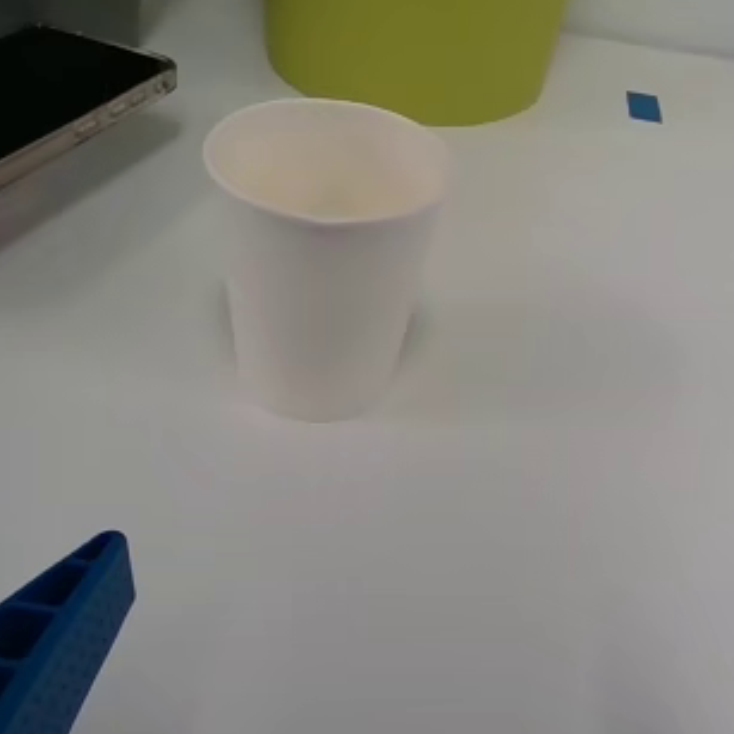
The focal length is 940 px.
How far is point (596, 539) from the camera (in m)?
0.278
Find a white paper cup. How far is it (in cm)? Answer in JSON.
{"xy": [328, 235], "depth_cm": 24.7}
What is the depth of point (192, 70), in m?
0.491
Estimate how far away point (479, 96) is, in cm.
48.1
